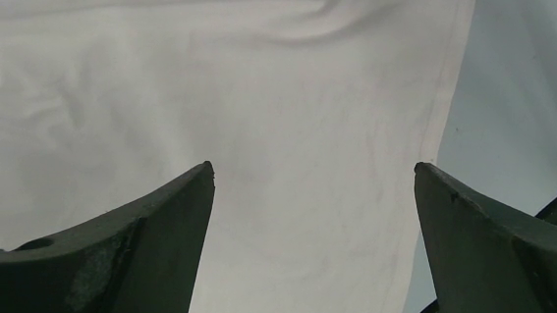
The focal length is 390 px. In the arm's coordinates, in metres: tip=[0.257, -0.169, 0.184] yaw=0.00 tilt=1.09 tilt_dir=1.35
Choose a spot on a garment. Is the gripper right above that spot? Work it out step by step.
Garment: at (271, 34)
Going straight down, the gripper lands at: (231, 181)
Error right in the image ~ 0.030 m
Error up in the image ~ 0.128 m
Image right, in the arm's axes = (cos(yaw), sin(yaw)) = (cos(0.00), sin(0.00)) = (1.000, 0.000)
Image up, in the arm's axes = (-sin(yaw), cos(yaw)) = (0.000, 1.000)
Move = error right * image right + error up * image up = 0.030 * (1.000, 0.000) + 0.128 * (0.000, 1.000) = (0.030, 0.128) m
New position = tip + move = (0.257, -0.169) + (0.030, 0.128) = (0.287, -0.041) m
Length of the move = sqrt(0.030**2 + 0.128**2) = 0.131 m
Lined up (within 0.02 m)? 0.131 >= 0.02, so no
